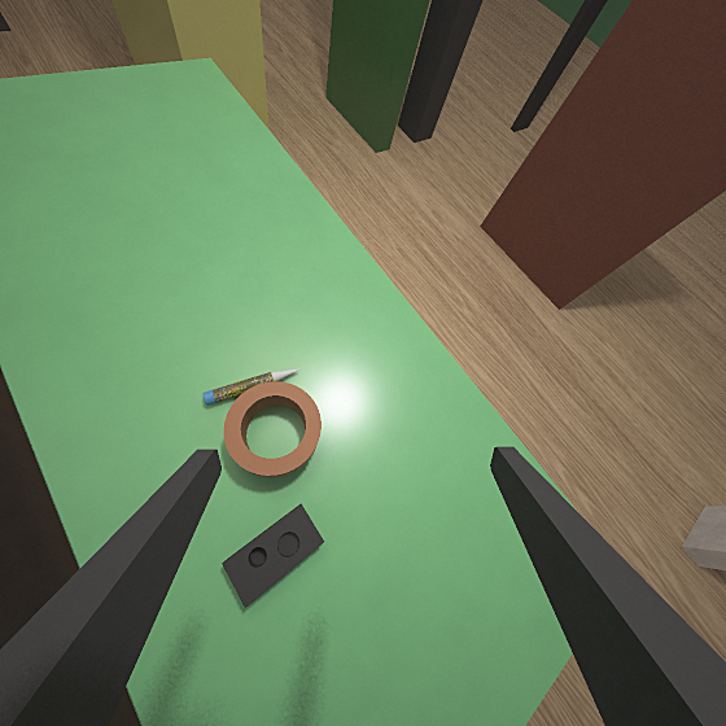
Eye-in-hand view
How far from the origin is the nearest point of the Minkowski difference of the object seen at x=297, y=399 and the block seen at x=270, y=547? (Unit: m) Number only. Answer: 0.038
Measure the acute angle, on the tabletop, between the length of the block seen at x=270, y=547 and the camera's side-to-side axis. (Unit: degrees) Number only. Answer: 36
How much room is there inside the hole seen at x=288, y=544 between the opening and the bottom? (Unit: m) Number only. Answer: 0.010
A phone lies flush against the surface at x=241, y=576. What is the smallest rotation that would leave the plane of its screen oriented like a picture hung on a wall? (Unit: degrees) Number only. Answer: 90
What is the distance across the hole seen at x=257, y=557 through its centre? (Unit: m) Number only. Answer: 0.019
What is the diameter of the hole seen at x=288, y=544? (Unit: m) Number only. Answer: 0.025
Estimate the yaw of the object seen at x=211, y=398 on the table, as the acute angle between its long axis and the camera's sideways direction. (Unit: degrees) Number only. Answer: 24
